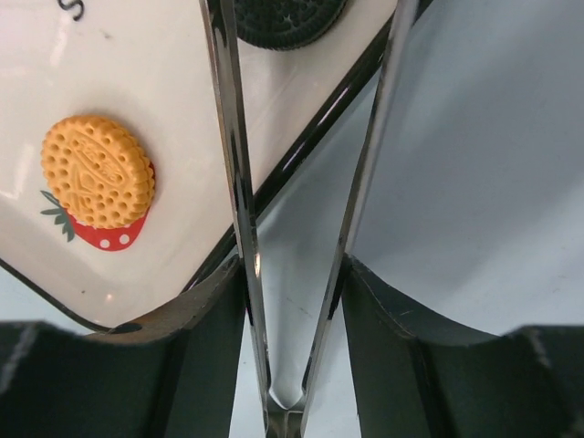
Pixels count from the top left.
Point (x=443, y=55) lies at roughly 115 mm from the camera.
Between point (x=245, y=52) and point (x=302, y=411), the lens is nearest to point (x=245, y=52).
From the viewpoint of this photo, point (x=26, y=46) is 142 mm away.
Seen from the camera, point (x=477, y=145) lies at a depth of 124 mm.
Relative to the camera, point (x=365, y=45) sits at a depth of 115 mm.
